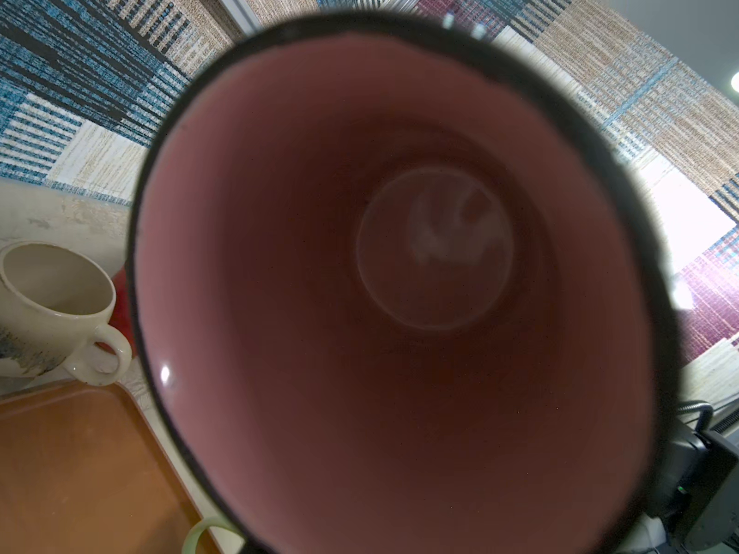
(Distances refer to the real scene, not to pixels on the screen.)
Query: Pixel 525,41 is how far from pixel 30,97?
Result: approx. 85.8 centimetres
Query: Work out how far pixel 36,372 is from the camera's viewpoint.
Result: approx. 24.4 centimetres
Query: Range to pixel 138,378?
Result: approx. 34.9 centimetres
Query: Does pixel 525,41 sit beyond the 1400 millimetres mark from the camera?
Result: no
